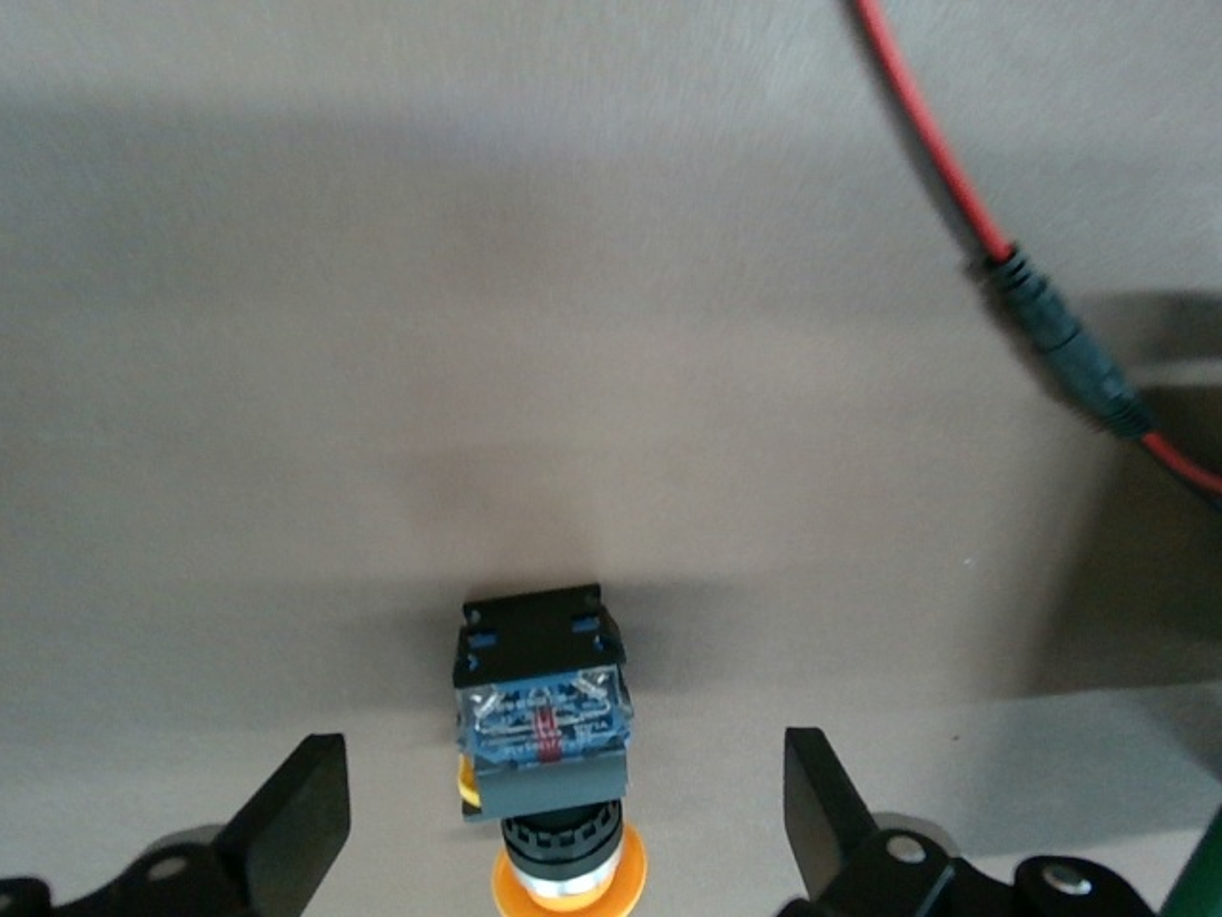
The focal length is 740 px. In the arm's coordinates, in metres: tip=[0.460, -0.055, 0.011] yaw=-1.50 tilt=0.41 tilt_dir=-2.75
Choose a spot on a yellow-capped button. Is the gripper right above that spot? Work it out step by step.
Yellow-capped button: at (545, 738)
Going straight down, the gripper lands at: (570, 746)
Gap right in the picture ~ -0.005 m
Gap up in the picture ~ 0.009 m
Picture right, in the arm's axes = (cos(yaw), sin(yaw)) = (cos(-1.50), sin(-1.50)) = (0.071, -0.997)
Picture up, in the arm's axes = (-sin(yaw), cos(yaw)) = (0.997, 0.071)
Move = gap right * picture right + gap up * picture up = -0.005 * (0.071, -0.997) + 0.009 * (0.997, 0.071) = (0.009, 0.006) m
Target = tip + move = (0.460, -0.055) + (0.009, 0.006) = (0.469, -0.049) m
Length of the move = sqrt(0.009**2 + 0.006**2) = 0.011 m
Lined up (within 0.02 m)? 0.011 < 0.02, so yes
